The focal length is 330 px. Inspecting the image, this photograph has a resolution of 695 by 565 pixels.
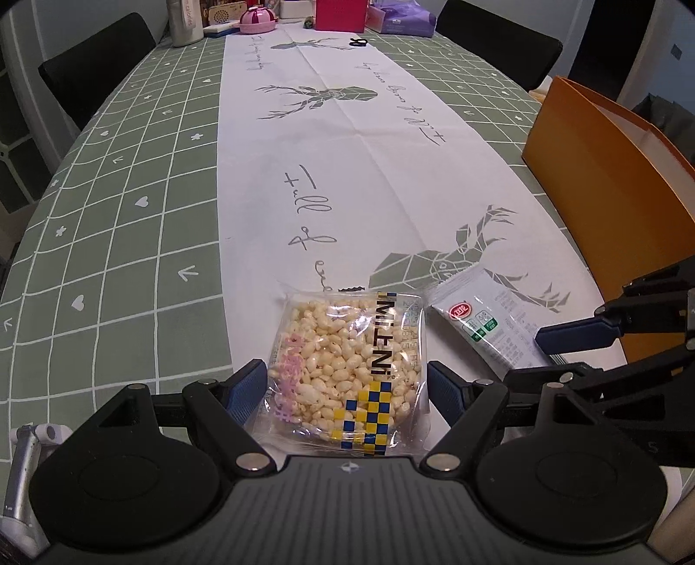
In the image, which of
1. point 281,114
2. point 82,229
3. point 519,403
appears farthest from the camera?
point 281,114

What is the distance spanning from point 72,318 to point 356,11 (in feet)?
2.59

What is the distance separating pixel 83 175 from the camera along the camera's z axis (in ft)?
0.86

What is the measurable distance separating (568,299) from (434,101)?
316mm

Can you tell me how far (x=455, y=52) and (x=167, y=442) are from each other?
813 mm

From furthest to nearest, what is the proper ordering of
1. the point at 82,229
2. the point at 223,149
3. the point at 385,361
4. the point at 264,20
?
the point at 264,20 > the point at 223,149 > the point at 82,229 > the point at 385,361

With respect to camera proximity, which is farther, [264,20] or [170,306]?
[264,20]

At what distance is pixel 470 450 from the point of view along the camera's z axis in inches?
2.43

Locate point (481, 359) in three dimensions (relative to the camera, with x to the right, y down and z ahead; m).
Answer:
(0.082, 0.043, 0.186)

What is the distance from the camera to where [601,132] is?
7.65 inches

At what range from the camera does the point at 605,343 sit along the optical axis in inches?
5.36

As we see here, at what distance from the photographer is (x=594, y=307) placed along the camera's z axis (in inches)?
8.55

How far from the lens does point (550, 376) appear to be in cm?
13.5

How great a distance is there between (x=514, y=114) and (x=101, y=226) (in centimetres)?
54.9

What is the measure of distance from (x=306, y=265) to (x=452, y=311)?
99 millimetres

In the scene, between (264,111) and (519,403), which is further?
(264,111)

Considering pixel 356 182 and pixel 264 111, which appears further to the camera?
pixel 264 111

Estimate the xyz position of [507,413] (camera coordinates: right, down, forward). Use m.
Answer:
(0.050, 0.039, 0.089)

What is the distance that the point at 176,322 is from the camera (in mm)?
184

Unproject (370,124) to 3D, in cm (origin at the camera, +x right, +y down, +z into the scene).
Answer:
(2.3, -18.0, 32.2)

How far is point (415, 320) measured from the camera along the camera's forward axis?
15.7 cm

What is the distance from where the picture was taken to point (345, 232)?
0.764 feet

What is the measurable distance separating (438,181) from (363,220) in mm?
90
